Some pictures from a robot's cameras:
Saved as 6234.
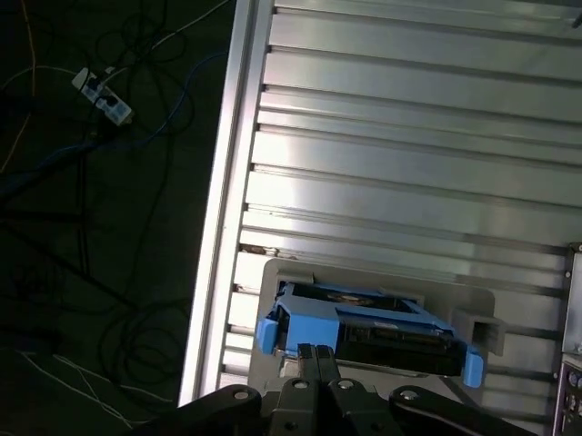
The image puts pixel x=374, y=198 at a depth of 14in.
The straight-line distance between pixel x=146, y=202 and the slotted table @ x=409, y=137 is 41in.
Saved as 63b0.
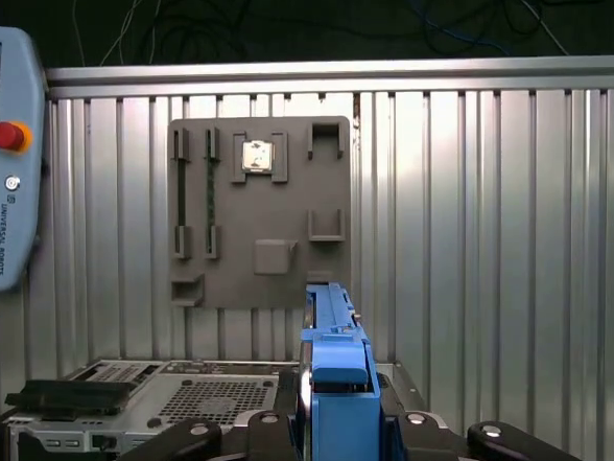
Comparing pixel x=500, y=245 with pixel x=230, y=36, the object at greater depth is pixel x=230, y=36.
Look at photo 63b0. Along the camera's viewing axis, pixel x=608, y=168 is 18in out.
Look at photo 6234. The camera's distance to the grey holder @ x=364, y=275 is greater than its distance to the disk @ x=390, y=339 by 6in.
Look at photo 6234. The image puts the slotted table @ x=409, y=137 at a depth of 14in.
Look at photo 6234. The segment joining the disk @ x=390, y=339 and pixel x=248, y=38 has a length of 12in.
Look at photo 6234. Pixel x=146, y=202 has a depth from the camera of 48in.
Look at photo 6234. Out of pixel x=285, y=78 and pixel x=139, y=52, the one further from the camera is pixel x=139, y=52.
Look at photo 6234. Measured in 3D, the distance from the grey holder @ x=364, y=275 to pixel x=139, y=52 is 48in.
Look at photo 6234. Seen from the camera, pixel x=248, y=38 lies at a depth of 14in.
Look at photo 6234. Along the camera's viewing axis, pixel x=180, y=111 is 48in out.
